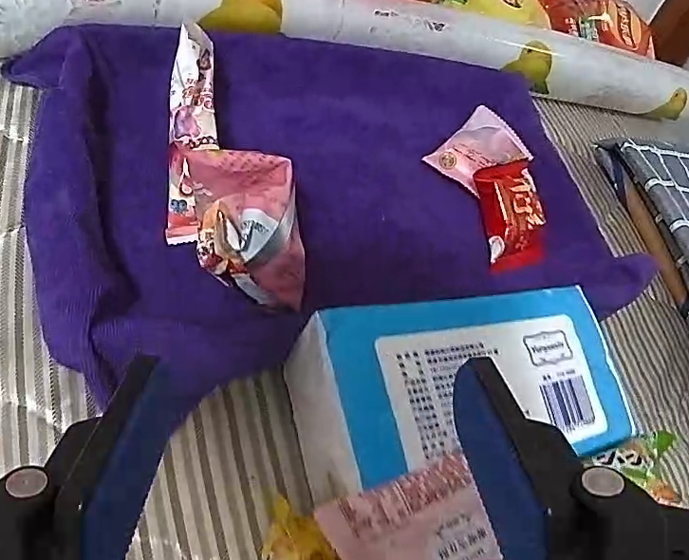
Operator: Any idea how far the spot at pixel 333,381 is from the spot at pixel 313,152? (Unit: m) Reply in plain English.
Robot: I'd say 0.183 meters.
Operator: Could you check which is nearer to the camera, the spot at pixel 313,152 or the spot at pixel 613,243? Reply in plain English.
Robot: The spot at pixel 313,152 is closest.
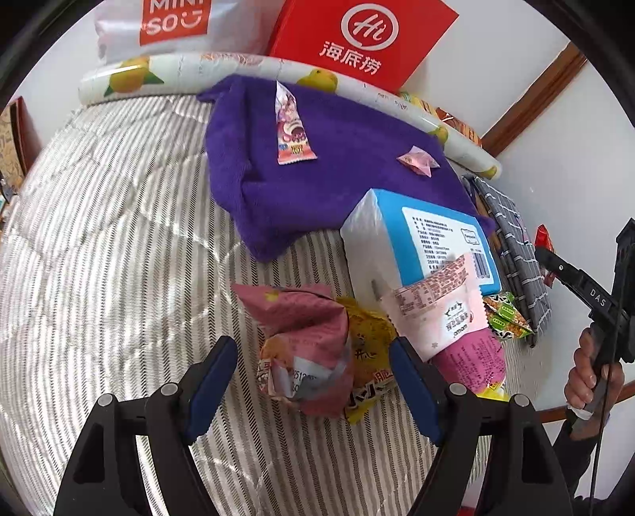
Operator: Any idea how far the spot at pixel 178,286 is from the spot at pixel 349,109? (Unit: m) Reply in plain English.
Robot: I'd say 0.315 meters.
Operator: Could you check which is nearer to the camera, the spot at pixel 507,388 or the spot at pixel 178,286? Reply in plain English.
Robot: The spot at pixel 178,286 is closest.
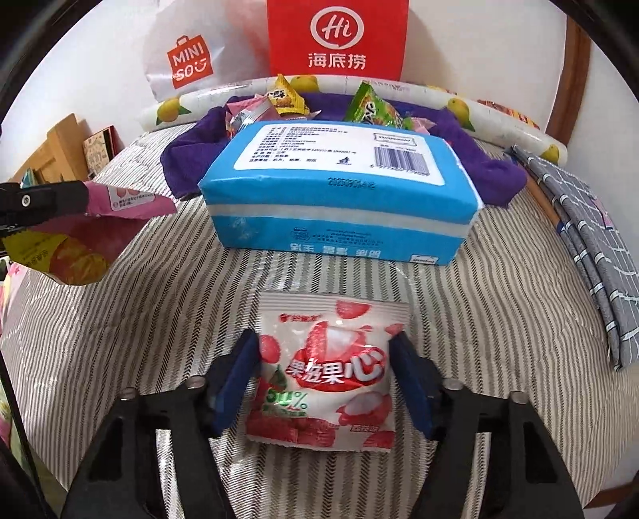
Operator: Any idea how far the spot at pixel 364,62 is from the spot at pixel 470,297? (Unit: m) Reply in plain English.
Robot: I'd say 0.395 meters.
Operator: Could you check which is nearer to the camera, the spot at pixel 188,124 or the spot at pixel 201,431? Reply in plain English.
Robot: The spot at pixel 201,431 is closest.
